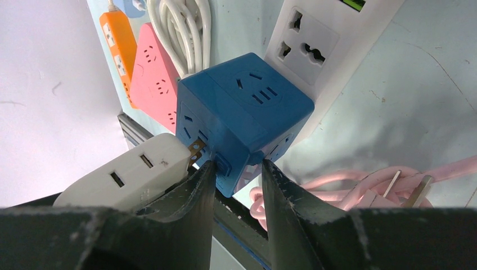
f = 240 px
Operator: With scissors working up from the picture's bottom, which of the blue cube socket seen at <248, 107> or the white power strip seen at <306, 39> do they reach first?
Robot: The blue cube socket.
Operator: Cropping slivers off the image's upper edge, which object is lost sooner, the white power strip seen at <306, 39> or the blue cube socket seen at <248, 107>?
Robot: The white power strip.
